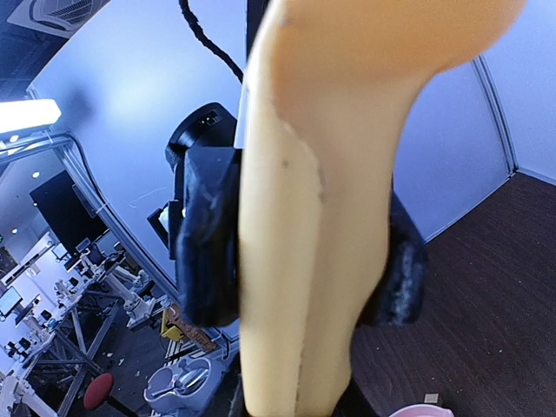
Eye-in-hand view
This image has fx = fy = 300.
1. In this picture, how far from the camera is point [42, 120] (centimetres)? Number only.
43.1
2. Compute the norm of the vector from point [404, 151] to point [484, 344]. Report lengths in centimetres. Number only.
47.2
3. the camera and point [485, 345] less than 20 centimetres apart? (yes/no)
No
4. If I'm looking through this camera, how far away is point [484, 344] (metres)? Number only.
0.388
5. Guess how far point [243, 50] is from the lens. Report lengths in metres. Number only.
0.567
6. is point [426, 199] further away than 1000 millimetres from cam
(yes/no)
No
